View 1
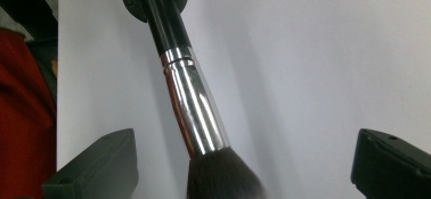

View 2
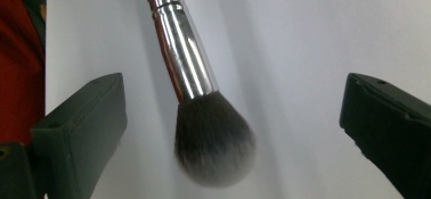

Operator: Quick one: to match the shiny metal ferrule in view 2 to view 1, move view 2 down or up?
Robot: Down.
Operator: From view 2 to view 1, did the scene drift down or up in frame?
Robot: Down.
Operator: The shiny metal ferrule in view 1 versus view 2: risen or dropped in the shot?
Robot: Dropped.
